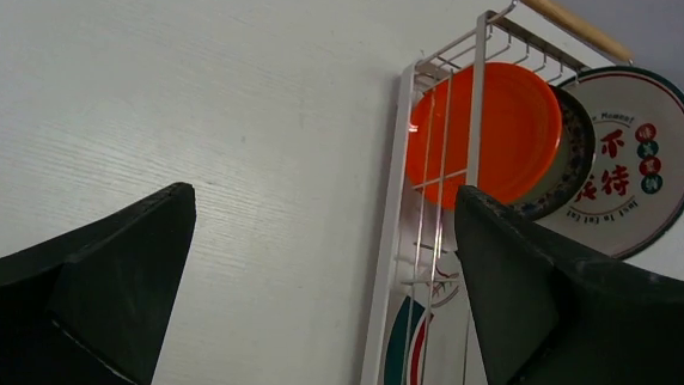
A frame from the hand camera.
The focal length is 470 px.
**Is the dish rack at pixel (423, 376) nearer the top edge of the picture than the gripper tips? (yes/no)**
No

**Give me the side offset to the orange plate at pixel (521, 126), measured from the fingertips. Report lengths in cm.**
right by 17.1

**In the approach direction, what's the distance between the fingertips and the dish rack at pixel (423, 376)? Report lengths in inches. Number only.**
1.2

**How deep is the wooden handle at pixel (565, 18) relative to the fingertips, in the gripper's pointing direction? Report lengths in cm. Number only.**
26.7

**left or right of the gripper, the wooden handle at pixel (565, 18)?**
right

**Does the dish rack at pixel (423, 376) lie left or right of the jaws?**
right

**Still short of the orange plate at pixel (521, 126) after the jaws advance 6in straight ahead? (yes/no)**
Yes

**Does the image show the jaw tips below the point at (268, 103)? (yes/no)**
Yes

